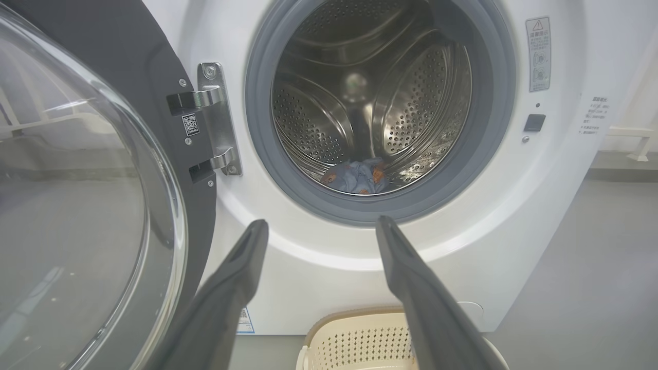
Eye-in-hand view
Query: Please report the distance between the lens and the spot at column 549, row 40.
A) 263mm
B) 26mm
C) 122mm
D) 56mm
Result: A
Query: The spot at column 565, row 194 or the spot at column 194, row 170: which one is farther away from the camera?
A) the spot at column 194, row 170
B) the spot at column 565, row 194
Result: B
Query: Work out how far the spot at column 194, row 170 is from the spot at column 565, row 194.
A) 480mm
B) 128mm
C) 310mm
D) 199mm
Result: A
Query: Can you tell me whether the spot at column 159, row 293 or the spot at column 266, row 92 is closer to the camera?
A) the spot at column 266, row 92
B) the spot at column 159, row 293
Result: B
